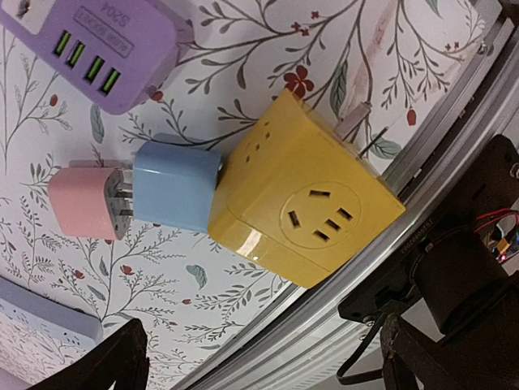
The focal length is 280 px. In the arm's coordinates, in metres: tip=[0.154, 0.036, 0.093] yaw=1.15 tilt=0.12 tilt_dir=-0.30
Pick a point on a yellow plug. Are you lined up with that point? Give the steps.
Yellow plug: pixel (300, 205)
Going straight down, the gripper lands at: (259, 205)
Offset right in the picture ≈ 0.014 m
Offset up in the picture ≈ 0.039 m
Picture right, in the arm's axes = (cos(yaw), sin(yaw)) = (cos(1.15), sin(1.15)) = (0.408, 0.913)
Picture up, in the arm's axes = (-sin(yaw), cos(yaw)) = (-0.913, 0.408)
Move = offset right · picture right + offset up · picture up = 0.014 · (0.408, 0.913) + 0.039 · (-0.913, 0.408) = (-0.030, 0.029) m
Target = tip + move = (0.154, 0.036) + (-0.030, 0.029) = (0.124, 0.065) m
Distance to move = √((-0.030)² + 0.029²) = 0.042 m
Lined up (within 0.02 m)? 0.042 ≥ 0.02, so no
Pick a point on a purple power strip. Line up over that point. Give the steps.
Purple power strip: pixel (114, 48)
Going straight down, the gripper lands at: (259, 205)
Offset right in the picture ≈ -0.057 m
Offset up in the picture ≈ 0.097 m
Picture right, in the arm's axes = (cos(yaw), sin(yaw)) = (cos(1.15), sin(1.15)) = (0.408, 0.913)
Picture up, in the arm's axes = (-sin(yaw), cos(yaw)) = (-0.913, 0.408)
Move = offset right · picture right + offset up · picture up = -0.057 · (0.408, 0.913) + 0.097 · (-0.913, 0.408) = (-0.112, -0.012) m
Target = tip + move = (0.154, 0.036) + (-0.112, -0.012) = (0.042, 0.024) m
Distance to move = √((-0.112)² + (-0.012)²) = 0.113 m
Lined up to begin with (within 0.02 m)? 0.113 ≥ 0.02, so no
